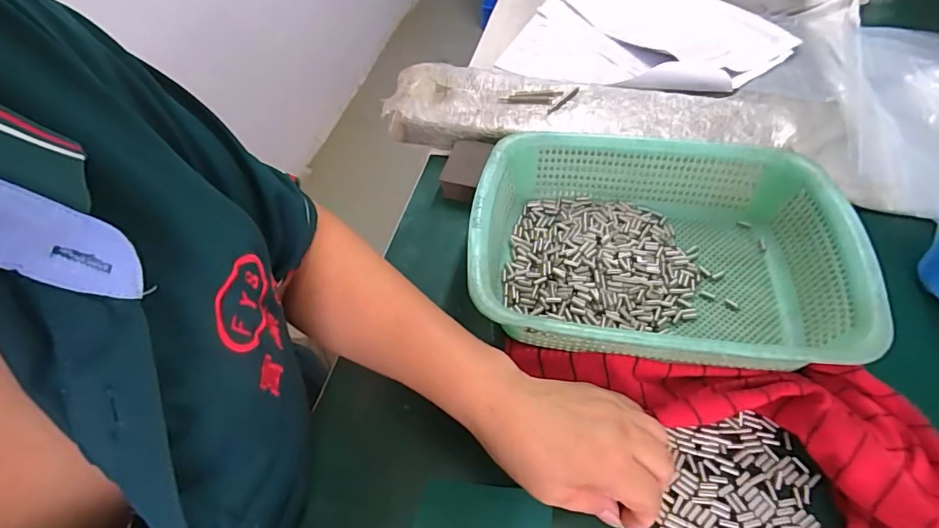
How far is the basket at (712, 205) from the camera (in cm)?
42.8
